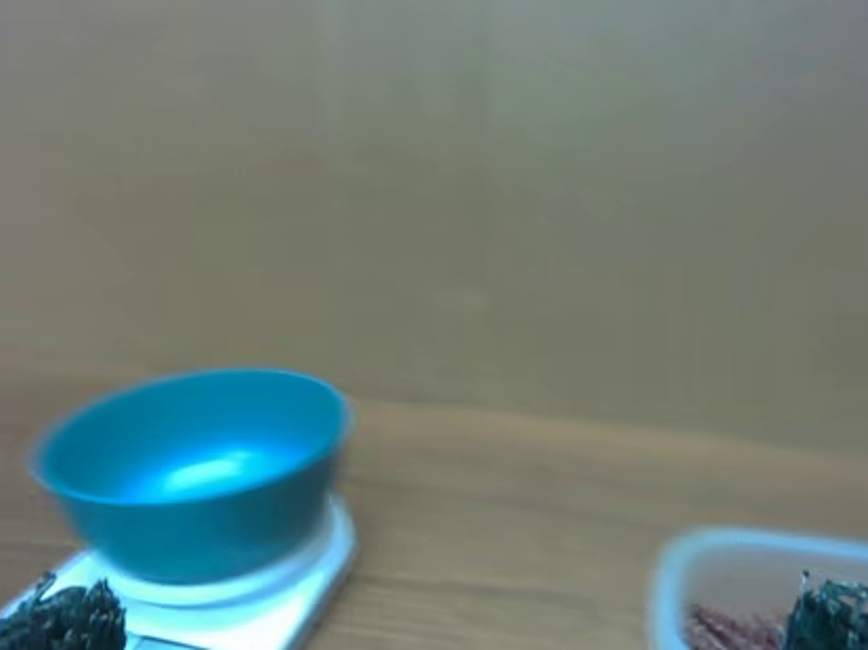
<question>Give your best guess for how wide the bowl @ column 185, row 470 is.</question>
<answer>~136 mm.</answer>
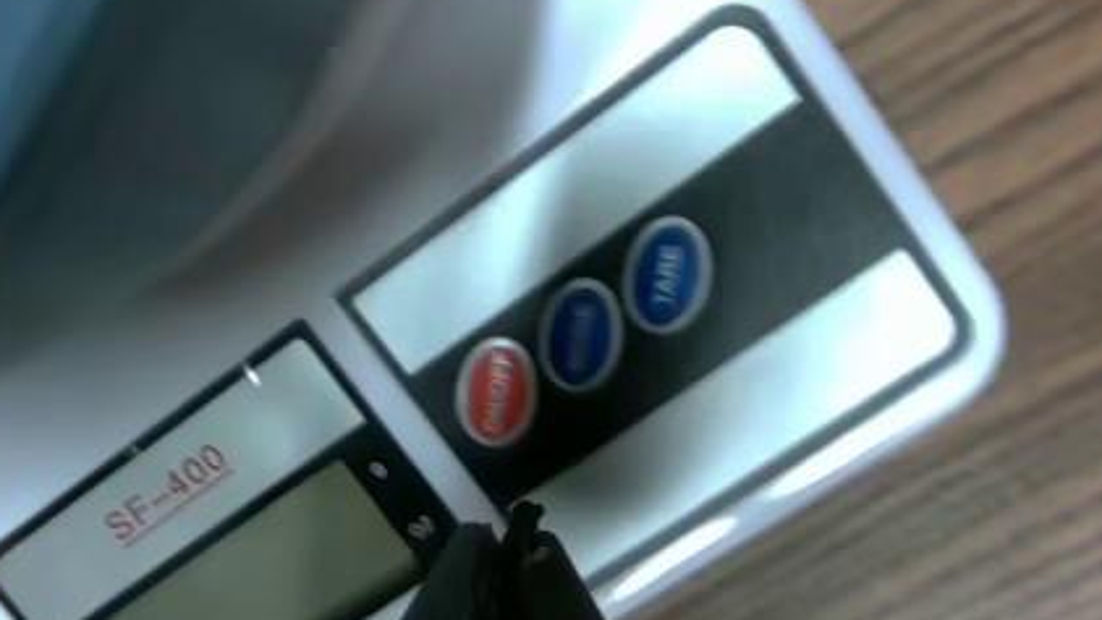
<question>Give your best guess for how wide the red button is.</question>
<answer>~11 mm.</answer>
